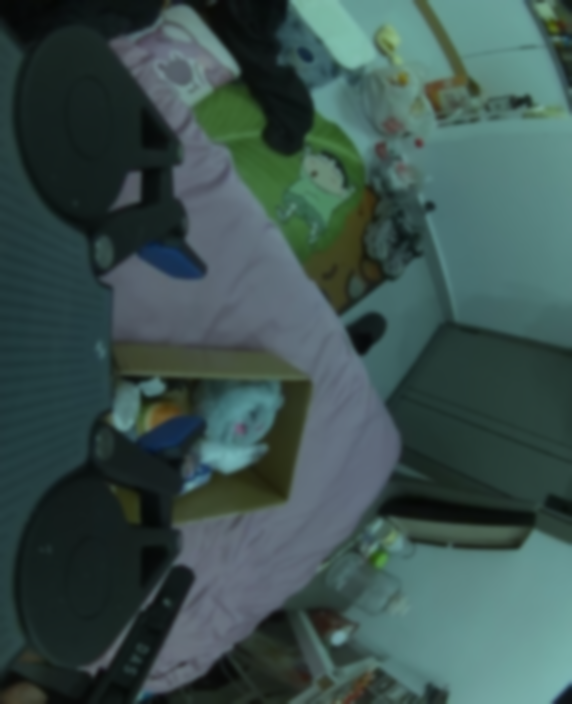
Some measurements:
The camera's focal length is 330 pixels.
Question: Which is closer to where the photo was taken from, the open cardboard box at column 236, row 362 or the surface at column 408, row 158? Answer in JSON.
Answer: {"result": "open cardboard box at column 236, row 362"}

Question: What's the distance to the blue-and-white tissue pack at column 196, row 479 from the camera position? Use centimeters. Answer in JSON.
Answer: {"result_cm": 31}

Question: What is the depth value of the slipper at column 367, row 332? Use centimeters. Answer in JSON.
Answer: {"result_cm": 110}

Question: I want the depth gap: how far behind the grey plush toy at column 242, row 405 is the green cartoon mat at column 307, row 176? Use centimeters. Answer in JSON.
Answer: {"result_cm": 57}

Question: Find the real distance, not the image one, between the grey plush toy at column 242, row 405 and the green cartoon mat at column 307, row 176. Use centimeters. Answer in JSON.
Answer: {"result_cm": 81}

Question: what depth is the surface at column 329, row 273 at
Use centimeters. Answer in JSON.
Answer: {"result_cm": 100}

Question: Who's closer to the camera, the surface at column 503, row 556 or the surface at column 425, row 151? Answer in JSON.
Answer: {"result": "surface at column 503, row 556"}

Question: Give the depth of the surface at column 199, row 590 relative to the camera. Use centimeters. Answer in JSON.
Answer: {"result_cm": 40}

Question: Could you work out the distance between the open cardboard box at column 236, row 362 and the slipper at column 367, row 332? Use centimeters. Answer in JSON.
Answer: {"result_cm": 86}

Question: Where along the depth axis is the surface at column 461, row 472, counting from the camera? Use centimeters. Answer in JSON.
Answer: {"result_cm": 97}

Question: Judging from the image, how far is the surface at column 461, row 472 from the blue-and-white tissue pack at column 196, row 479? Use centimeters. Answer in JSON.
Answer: {"result_cm": 104}

